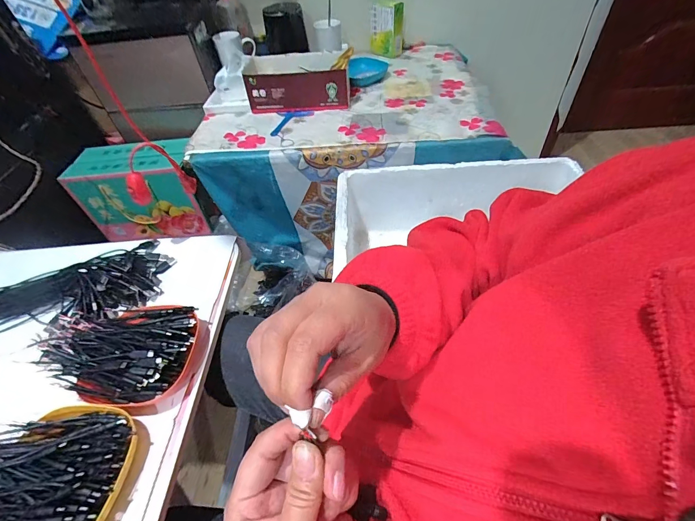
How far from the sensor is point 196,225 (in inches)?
39.50

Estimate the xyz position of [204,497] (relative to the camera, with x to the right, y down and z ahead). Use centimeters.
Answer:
(-32.3, 53.5, 76.9)

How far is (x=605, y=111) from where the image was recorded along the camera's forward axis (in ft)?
5.050

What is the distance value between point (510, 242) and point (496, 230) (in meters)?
0.032

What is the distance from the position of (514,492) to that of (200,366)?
1.263 feet

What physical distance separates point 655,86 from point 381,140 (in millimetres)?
1578

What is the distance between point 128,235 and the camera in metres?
1.014

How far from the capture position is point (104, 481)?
33.5 cm

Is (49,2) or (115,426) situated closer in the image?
(115,426)

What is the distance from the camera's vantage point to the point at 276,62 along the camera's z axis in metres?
0.871

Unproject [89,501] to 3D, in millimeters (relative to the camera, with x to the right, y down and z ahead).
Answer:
(-245, 229, 323)

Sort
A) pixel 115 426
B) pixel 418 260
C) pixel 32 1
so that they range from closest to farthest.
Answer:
pixel 418 260
pixel 115 426
pixel 32 1

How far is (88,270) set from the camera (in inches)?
20.51

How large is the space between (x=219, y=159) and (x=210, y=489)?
0.743 metres

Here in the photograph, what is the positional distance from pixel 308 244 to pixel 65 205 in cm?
65.1

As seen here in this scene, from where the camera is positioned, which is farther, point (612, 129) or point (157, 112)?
point (612, 129)

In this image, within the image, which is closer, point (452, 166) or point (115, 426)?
point (115, 426)

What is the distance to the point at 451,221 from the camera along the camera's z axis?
384 millimetres

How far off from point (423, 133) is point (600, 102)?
1297 mm

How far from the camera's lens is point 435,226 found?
38.9 centimetres

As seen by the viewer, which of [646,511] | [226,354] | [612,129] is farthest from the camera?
[612,129]

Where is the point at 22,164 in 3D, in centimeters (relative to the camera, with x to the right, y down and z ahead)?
(-75.0, -22.1, 78.5)

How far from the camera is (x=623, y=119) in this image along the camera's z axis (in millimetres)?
1586
